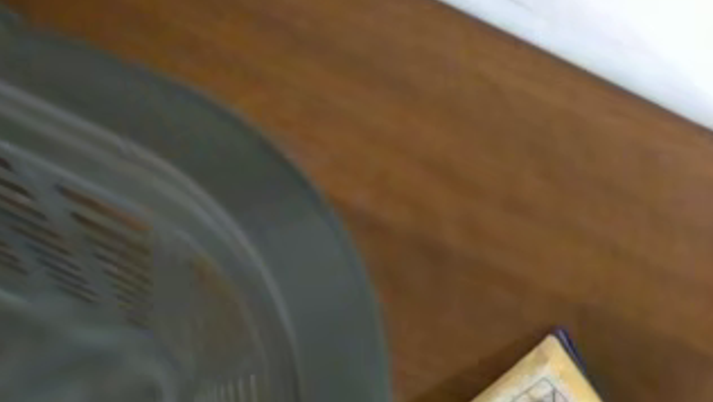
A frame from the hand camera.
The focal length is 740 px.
### Please tell me whether pixel (301, 339) or pixel (682, 362) is farther from the camera. Reply in plain English.
I'd go with pixel (682, 362).

### Find the distance between pixel (28, 299) and the camera. Reply in plain English.
About 376 millimetres from the camera.

### Which is the closer of the two, pixel (120, 12) or pixel (43, 95)? Reply in plain English.
Pixel (43, 95) is in front.

### How far off is pixel (174, 172) from whoever took this picture? Reply in plain English.
Estimated at 152 millimetres.

### In this picture, how far from the camera is pixel (294, 247)? Reply in plain English.
It's about 147 millimetres away.

